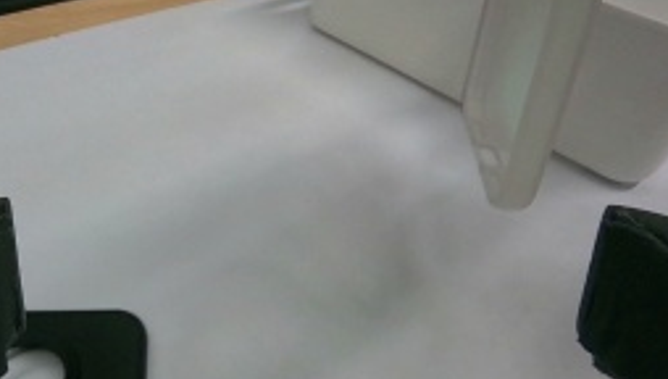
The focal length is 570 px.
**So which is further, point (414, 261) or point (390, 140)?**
point (390, 140)

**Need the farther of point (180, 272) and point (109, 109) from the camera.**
point (109, 109)

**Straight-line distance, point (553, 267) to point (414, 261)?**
approx. 7.1 cm

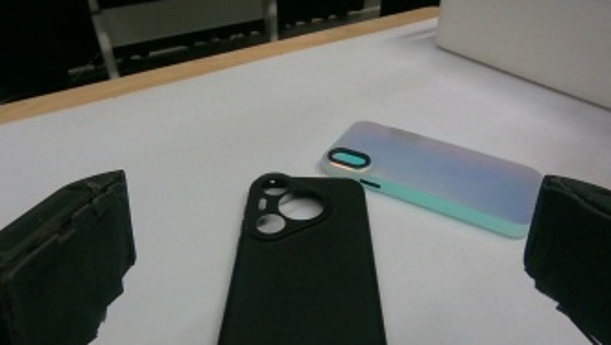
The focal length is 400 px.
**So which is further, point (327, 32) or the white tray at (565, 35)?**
point (327, 32)

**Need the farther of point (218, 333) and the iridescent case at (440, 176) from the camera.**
the iridescent case at (440, 176)

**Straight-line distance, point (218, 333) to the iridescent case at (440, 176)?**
approx. 18.5 cm

